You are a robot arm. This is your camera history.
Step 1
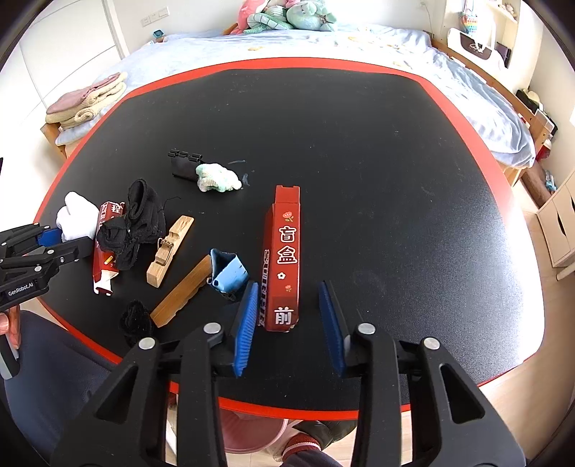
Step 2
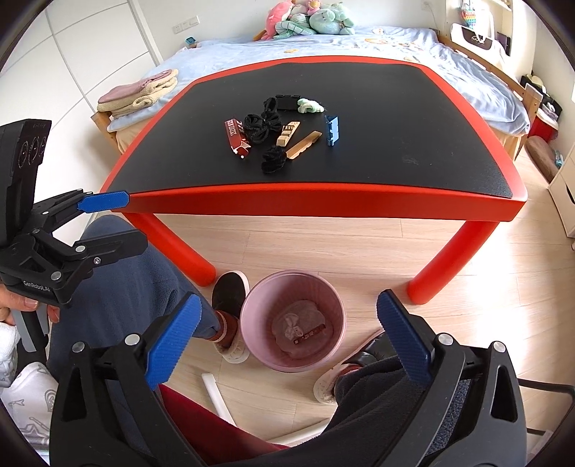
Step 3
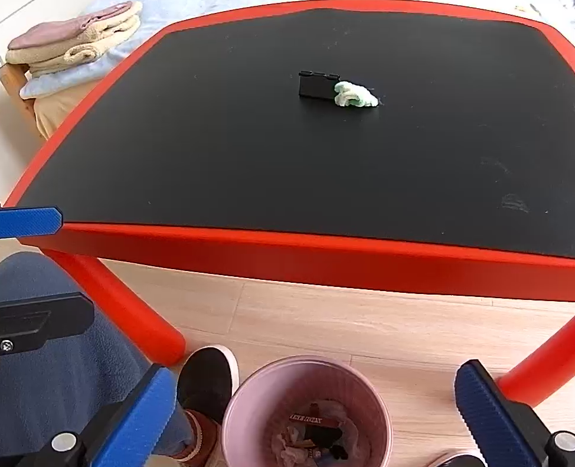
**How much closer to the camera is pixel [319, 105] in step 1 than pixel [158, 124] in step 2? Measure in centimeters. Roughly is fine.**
17 cm.

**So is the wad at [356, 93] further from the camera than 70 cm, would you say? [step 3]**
No.

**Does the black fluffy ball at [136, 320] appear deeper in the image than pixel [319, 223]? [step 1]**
No.

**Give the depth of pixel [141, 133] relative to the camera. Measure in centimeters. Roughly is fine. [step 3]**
About 35 cm.

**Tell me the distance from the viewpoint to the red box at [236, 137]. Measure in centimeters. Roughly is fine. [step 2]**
About 26 cm.

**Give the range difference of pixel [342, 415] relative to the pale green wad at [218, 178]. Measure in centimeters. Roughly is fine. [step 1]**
About -7 cm.

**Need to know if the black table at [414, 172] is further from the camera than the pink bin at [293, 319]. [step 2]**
No.

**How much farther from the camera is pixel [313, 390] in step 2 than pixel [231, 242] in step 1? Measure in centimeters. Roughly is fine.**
33 cm.

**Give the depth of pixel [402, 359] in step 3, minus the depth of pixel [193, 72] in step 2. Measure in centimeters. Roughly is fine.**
-17 cm.

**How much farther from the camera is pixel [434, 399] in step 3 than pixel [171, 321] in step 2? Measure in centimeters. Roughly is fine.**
47 cm.

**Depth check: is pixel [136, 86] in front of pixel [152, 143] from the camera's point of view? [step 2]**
No.

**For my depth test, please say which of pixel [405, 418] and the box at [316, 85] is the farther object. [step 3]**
Pixel [405, 418].

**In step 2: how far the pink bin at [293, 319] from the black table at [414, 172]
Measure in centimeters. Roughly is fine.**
About 49 cm.

